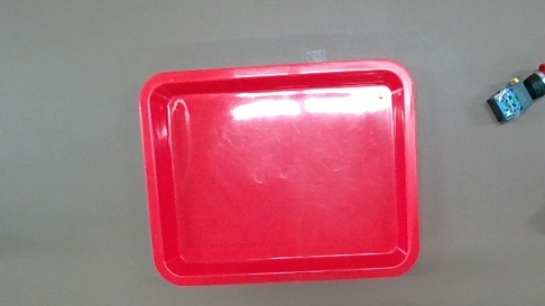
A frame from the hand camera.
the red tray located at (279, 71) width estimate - 33.3 cm
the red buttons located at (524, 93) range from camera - 51.1 cm
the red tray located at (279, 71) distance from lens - 51.8 cm
